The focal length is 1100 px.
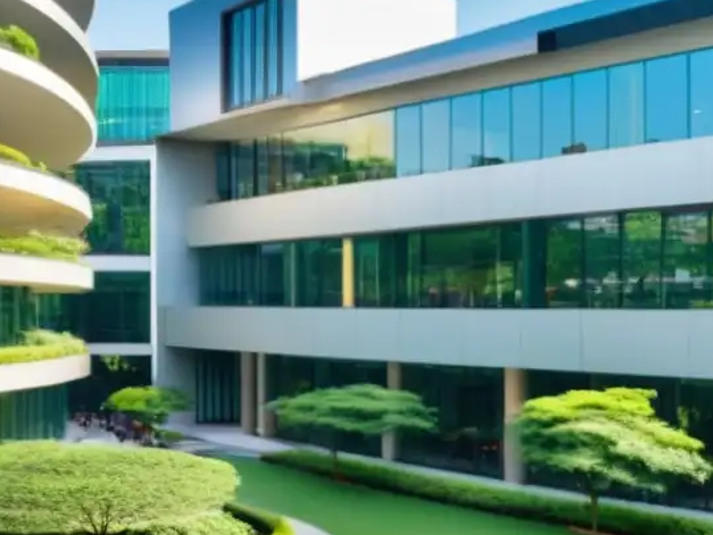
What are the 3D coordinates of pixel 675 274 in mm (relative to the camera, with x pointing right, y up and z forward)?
(10112, -253, 35724)

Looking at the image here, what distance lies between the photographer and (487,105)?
4189cm

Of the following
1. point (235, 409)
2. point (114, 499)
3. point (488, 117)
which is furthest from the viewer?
point (235, 409)

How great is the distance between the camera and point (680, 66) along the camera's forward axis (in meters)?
35.9

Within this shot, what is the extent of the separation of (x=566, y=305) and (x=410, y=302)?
8.05 meters

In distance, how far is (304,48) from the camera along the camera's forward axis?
48643 mm

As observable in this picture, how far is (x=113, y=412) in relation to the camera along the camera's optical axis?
61.1 meters

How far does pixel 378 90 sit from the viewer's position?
45658 millimetres

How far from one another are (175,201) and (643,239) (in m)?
28.0

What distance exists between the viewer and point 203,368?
195 ft

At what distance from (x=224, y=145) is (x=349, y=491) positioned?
80.6ft

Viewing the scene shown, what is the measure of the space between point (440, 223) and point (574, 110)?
7.03 meters

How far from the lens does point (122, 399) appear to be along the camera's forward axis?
48.9 meters

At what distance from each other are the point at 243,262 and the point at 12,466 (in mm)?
31244

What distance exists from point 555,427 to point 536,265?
31.2 ft

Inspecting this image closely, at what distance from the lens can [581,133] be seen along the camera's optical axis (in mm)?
38574

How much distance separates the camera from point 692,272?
35316 millimetres

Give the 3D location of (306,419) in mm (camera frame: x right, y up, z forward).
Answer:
(-1904, -5793, 41678)

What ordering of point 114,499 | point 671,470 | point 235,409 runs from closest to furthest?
point 114,499 → point 671,470 → point 235,409

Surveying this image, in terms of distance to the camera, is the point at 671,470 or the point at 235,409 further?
the point at 235,409

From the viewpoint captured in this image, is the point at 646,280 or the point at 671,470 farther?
the point at 646,280

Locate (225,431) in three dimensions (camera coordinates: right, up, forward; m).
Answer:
(-6.87, -8.61, 57.13)
